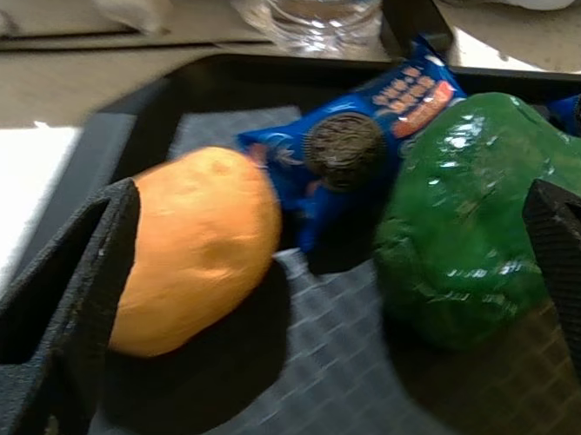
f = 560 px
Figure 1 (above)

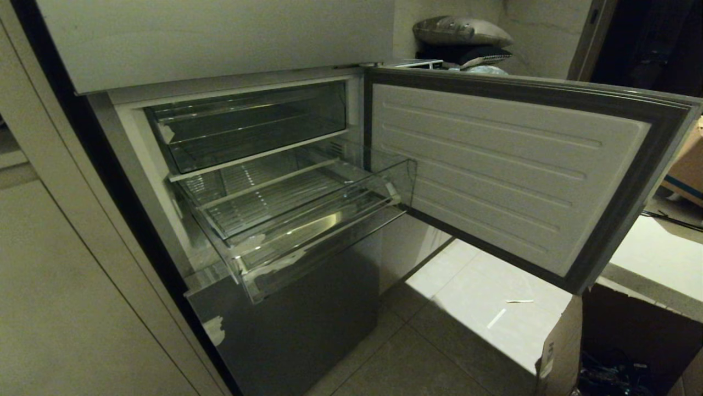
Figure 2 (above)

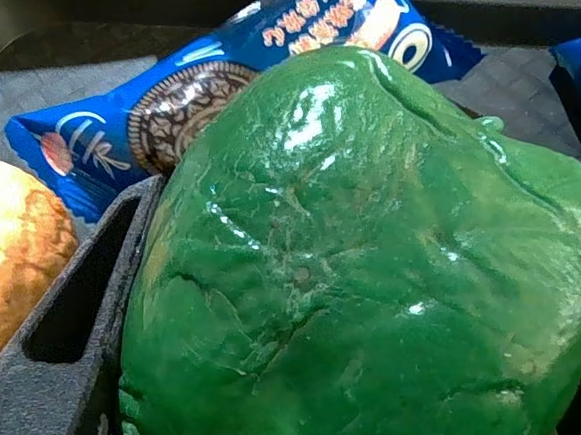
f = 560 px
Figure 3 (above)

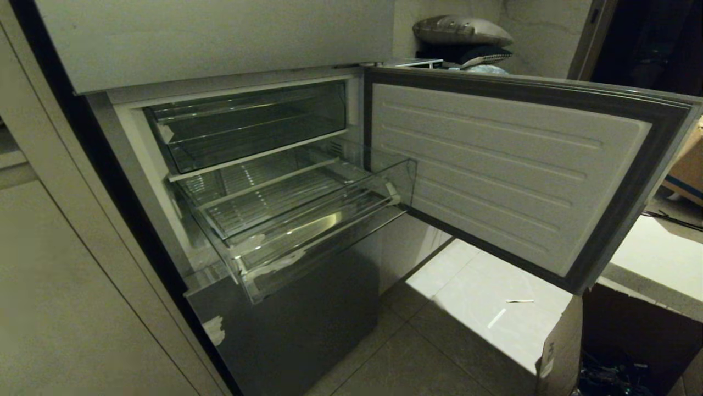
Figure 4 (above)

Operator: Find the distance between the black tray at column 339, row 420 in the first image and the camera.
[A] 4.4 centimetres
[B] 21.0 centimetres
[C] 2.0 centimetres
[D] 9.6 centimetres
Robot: B
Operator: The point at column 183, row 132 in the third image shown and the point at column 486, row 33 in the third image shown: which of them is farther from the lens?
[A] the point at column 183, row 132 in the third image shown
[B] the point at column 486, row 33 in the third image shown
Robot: B
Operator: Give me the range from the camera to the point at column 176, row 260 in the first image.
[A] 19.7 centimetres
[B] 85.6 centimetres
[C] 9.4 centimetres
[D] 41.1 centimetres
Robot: A
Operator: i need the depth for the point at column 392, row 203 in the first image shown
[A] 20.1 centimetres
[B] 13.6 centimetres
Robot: A
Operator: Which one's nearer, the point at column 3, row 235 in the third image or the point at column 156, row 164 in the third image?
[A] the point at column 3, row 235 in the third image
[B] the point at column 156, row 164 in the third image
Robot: A
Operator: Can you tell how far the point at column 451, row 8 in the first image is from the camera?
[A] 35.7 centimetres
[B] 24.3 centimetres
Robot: A
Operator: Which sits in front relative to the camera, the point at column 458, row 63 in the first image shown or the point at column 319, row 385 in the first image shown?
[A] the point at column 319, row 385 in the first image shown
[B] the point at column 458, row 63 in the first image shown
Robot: A
